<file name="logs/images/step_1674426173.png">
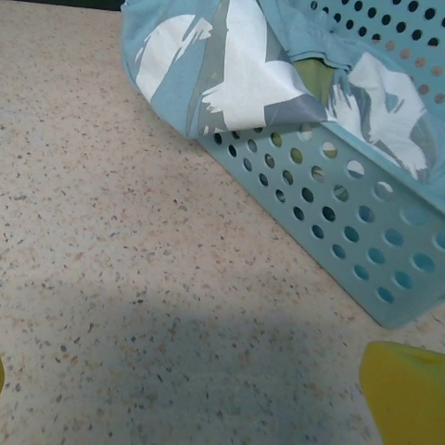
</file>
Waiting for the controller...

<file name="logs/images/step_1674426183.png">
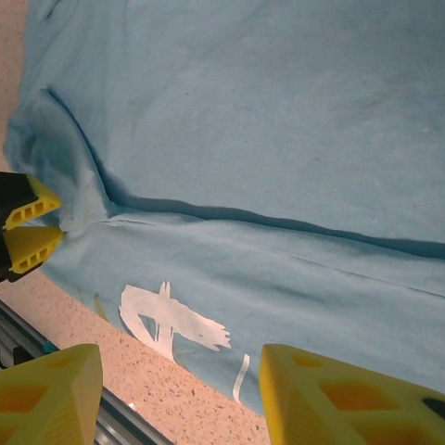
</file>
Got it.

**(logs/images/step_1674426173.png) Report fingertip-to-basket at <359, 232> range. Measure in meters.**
Approx. 0.120m

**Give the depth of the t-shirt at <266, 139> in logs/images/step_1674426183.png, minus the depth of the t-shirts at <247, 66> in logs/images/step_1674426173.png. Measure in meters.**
0.070m

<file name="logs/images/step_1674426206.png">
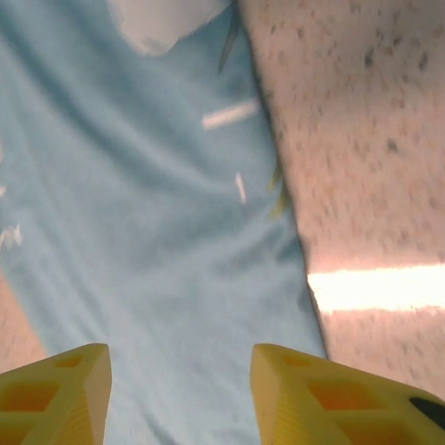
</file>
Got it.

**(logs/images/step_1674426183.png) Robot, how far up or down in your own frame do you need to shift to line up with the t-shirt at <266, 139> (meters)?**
Up 0.021m

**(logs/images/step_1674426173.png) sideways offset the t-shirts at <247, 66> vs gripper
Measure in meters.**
Right 0.030m

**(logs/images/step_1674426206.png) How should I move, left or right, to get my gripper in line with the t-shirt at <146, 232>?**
Left

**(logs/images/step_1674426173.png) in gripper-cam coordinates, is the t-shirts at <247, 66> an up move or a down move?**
Up

